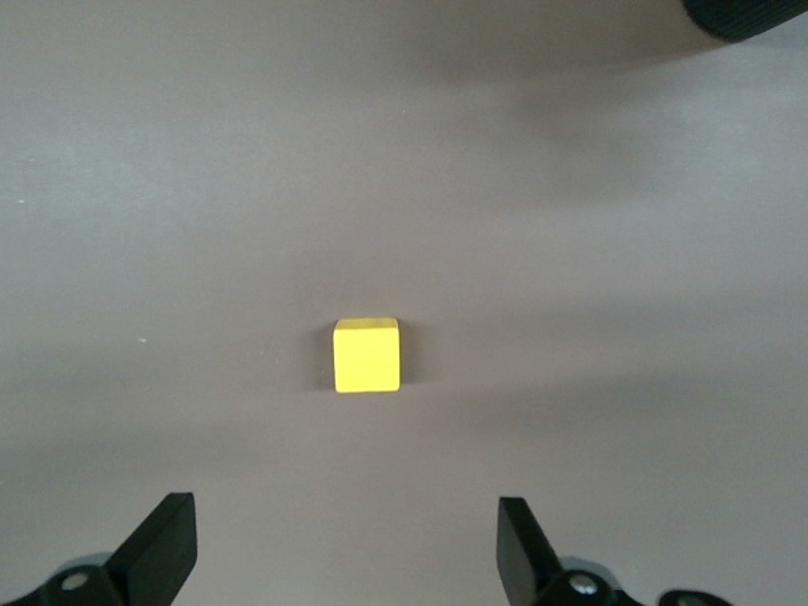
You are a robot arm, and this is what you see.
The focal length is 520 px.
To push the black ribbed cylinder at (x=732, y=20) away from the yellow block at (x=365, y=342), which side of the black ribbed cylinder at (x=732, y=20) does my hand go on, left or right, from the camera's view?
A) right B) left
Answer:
B
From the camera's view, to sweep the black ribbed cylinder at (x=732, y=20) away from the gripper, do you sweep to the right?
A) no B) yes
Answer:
B
